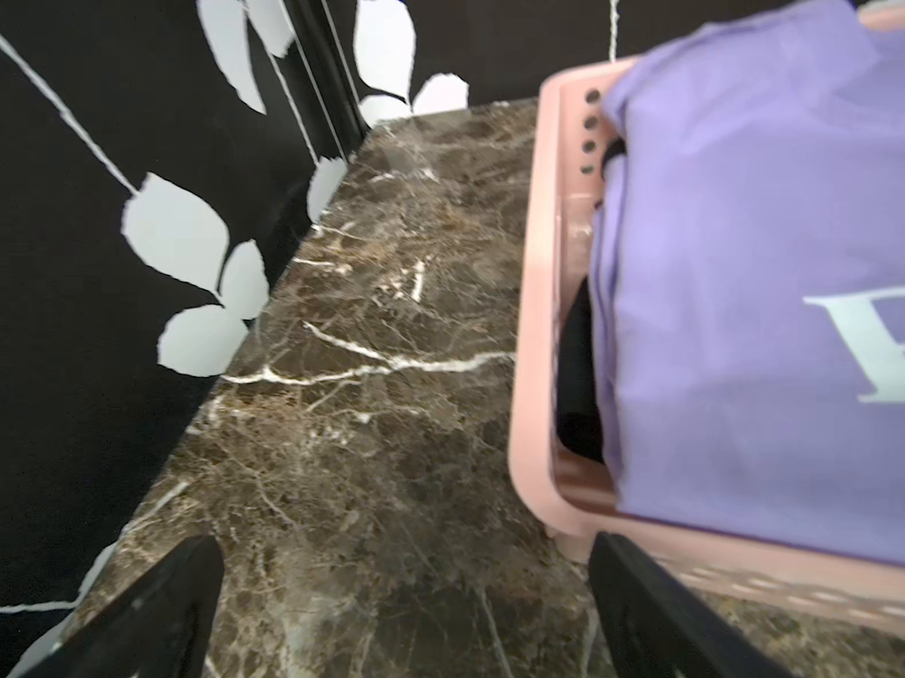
How far off is the basket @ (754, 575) from the hand's fingertips? [m] Roughly is fine. Digits only.
Answer:
0.08
